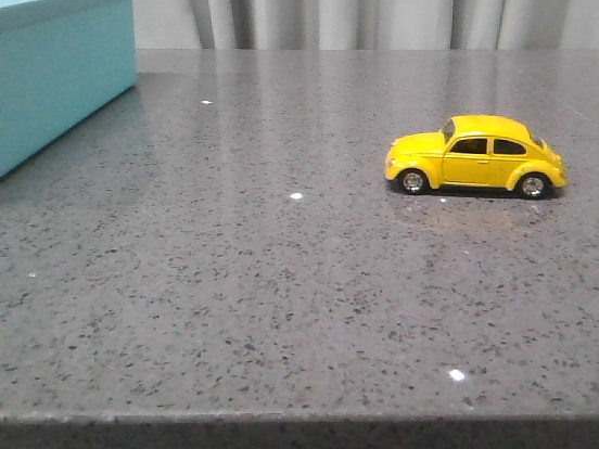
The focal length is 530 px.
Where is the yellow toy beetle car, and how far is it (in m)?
(500, 152), 0.304 m
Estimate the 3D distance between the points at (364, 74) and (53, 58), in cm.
52.7
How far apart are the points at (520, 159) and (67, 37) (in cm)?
34.0
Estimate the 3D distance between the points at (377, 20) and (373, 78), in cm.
9.0
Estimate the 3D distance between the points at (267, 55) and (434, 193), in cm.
52.2
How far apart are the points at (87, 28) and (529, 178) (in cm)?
36.3
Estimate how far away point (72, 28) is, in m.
0.41
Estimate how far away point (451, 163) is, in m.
0.31
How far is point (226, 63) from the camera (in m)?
0.76
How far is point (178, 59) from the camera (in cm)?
75.2
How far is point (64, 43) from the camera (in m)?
0.40
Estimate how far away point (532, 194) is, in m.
0.31
